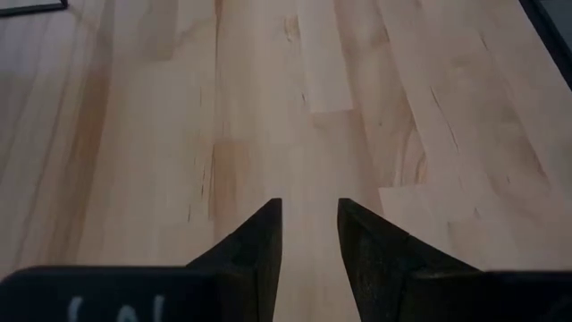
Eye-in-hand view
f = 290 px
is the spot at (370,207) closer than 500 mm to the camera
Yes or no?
Yes

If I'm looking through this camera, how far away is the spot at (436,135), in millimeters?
That's 257 mm.

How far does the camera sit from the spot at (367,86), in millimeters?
281 mm or so.

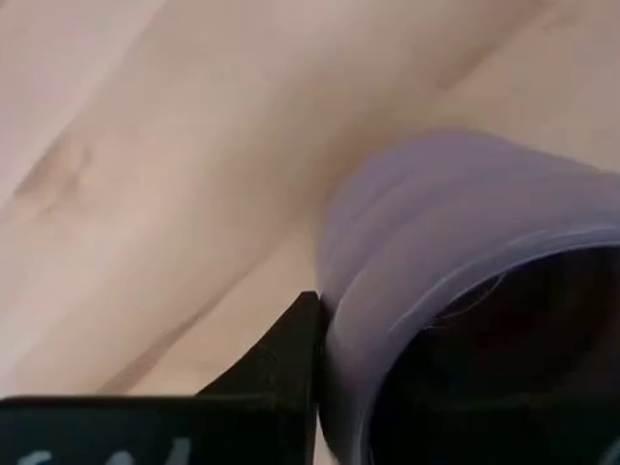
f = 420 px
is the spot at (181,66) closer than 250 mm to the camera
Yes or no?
Yes

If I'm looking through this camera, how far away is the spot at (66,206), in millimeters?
That's 169 mm.

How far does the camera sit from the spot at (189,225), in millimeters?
172 mm or so.

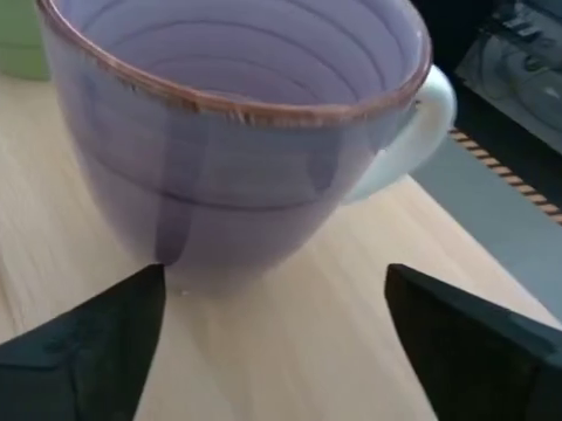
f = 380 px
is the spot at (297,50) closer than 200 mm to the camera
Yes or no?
Yes

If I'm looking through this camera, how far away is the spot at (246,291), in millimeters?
That's 154 mm.

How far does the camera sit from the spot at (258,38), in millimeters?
129 mm or so.

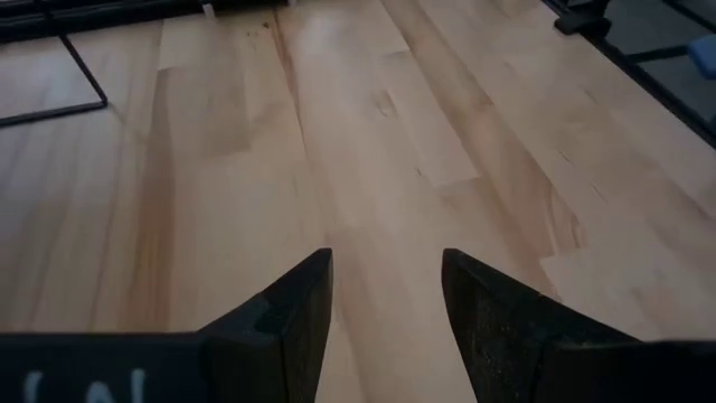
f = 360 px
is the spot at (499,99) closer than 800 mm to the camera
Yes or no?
Yes

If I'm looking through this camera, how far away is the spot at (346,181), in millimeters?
That's 295 mm.

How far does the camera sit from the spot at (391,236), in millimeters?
264 mm or so.

